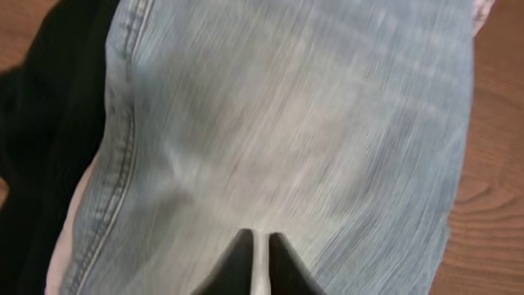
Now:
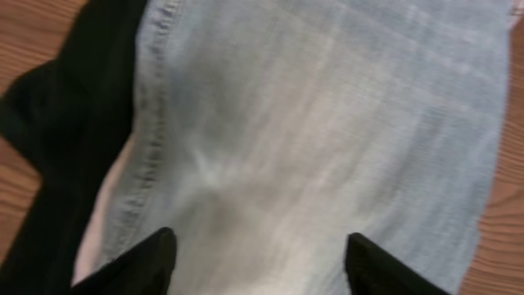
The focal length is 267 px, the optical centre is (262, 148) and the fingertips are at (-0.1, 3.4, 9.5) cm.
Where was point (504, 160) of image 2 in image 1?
[474, 158]
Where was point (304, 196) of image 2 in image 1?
[278, 198]
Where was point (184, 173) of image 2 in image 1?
[157, 179]
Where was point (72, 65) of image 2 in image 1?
[41, 70]
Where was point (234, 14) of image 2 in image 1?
[205, 17]
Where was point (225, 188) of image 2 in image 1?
[200, 192]
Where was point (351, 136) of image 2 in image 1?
[324, 138]
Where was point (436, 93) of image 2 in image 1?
[405, 95]
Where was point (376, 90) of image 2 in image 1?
[348, 93]
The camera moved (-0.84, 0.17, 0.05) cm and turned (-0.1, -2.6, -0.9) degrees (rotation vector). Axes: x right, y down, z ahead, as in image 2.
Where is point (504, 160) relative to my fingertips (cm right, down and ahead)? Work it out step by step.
Match in image 1: (474, 158)
Lens distortion: small
Without the rotation = (474, 158) rotated by (0.1, 2.6, 0.9) degrees = (494, 161)
Shift in x = 494 − 504 = -10 px
Pixels from centre = 494 − 262 = 232 px
Depth = (focal length × move right − pixels from centre × move ahead) / shift = (267 × (-0.84) − 232 × 0.05) / (-10) = (-224.28 − 11.6) / (-10) = -235.88 / (-10) = 23.6 cm
Right of the camera ≈ 21.7 cm
Down from the camera ≈ 1.0 cm
From the fingertips = (right, down, depth) − fingertips = (21.7, 1.0, 23.6) − (-0.1, 3.4, 9.5) = (21.8, -2.4, 14.1) cm
Between the fingers? no
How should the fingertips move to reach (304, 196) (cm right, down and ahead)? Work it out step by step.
Match in image 1: (278, 198)
Lens distortion: small, but the point shifts too little to triangulate reliably
Depth ≈ 17.6 cm
Right of the camera = (x − centre x) × depth / focal length = (304 − 262) × 17.6 / 267 = 2.8 cm
Down from the camera = (y − centre y) × depth / focal length = (196 − 148) × 17.6 / 267 = 3.2 cm
From the fingertips = (right, down, depth) − fingertips = (2.8, 3.2, 17.6) − (-0.1, 3.4, 9.5) = (2.9, -0.2, 8.1) cm
Between the fingers? no
